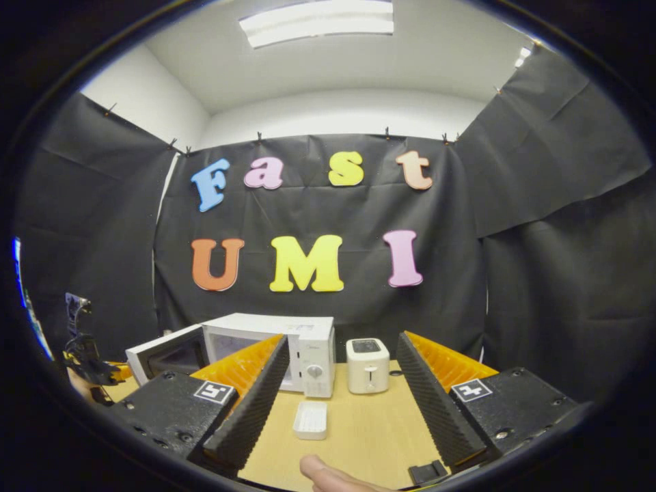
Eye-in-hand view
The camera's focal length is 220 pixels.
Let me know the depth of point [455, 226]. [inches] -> 39.8 inches.
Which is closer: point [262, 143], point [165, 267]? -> Point [165, 267].
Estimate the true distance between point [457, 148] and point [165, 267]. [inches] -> 79.4 inches.
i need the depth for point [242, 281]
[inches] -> 40.7 inches.
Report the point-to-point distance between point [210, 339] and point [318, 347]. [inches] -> 14.5 inches.
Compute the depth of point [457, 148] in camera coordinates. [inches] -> 43.4 inches.
